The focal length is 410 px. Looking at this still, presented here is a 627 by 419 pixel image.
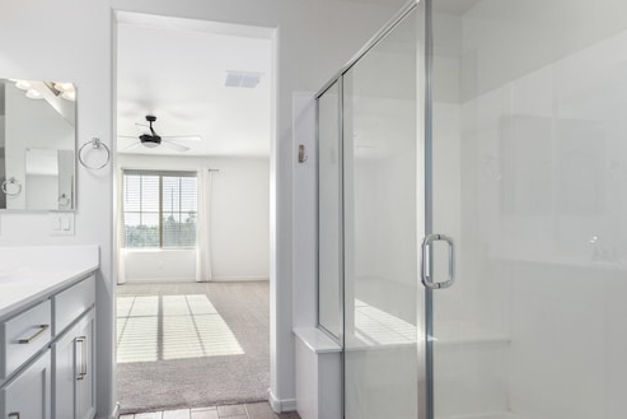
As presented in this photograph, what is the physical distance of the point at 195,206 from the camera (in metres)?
8.04

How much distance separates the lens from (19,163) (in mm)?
2065

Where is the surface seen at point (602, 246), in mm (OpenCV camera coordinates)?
(686, 89, 1046)

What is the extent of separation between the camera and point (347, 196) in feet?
7.18

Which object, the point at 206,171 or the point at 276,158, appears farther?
the point at 206,171

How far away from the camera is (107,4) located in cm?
219

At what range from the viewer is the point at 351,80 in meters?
2.15

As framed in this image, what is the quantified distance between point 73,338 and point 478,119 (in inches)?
70.5

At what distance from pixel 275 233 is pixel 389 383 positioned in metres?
1.11

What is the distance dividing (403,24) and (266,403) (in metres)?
2.22

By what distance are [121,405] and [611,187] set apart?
2.61 meters

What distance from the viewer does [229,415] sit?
234cm

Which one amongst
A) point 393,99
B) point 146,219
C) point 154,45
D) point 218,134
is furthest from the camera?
point 146,219

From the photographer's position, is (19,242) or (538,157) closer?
(538,157)

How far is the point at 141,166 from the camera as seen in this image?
7613 millimetres

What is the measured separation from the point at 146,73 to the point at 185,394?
265cm

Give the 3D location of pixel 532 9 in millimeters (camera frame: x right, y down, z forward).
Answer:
(665, -612, 1335)

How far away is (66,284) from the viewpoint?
5.02 feet

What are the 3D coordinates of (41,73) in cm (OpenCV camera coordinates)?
(-147, -73, 209)

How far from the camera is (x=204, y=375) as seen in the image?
2924 mm

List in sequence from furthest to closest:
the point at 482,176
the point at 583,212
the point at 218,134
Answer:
1. the point at 218,134
2. the point at 482,176
3. the point at 583,212

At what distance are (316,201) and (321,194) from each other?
2.8 inches

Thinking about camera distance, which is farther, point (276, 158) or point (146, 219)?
point (146, 219)
